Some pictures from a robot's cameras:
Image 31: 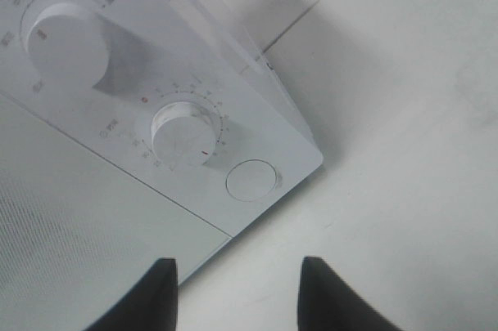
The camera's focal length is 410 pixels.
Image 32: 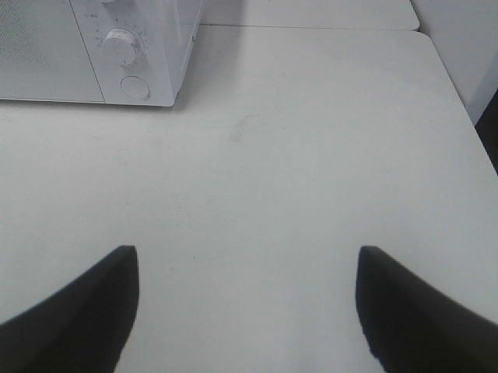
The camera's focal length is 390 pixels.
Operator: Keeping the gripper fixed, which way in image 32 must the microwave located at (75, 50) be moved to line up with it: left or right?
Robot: right
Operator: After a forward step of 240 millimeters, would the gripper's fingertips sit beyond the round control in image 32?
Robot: No
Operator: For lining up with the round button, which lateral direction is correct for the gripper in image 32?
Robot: left
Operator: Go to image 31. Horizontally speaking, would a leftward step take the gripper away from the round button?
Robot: Yes
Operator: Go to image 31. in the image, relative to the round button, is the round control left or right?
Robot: left
